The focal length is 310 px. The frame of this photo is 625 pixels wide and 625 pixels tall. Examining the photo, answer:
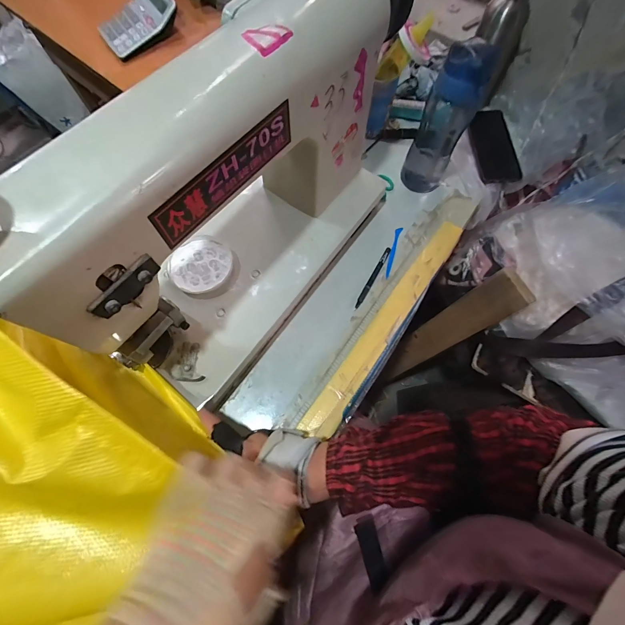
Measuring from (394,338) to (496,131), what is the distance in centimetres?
50.9

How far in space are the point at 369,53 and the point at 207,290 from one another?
344 millimetres

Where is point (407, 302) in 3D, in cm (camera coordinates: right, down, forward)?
(15.2, -1.6, 49.9)

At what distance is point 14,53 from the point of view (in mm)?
1015

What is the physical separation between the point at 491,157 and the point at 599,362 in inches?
17.79

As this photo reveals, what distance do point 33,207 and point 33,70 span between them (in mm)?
1343

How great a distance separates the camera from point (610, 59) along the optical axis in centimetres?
53.2

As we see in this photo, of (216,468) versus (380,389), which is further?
(380,389)

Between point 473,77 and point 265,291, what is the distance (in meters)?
0.386

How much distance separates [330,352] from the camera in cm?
47.1

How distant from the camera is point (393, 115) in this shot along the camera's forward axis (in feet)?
2.153

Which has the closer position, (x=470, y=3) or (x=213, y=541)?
(x=213, y=541)

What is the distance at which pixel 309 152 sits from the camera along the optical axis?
1.218ft

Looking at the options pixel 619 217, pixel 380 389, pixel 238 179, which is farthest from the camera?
pixel 380 389

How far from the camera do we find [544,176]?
64.1cm

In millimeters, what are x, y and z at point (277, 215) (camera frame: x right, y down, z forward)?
(-56, -154, 498)

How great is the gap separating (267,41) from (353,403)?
0.411 meters

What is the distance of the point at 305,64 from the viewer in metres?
0.284

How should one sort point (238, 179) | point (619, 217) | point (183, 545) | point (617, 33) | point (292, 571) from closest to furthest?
point (183, 545) → point (238, 179) → point (292, 571) → point (617, 33) → point (619, 217)

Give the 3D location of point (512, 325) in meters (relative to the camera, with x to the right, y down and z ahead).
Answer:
(0.384, 0.026, 0.602)

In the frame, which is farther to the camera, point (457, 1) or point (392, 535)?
point (457, 1)

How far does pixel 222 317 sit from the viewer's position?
43.0cm

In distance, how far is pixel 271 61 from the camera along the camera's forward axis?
0.260 meters
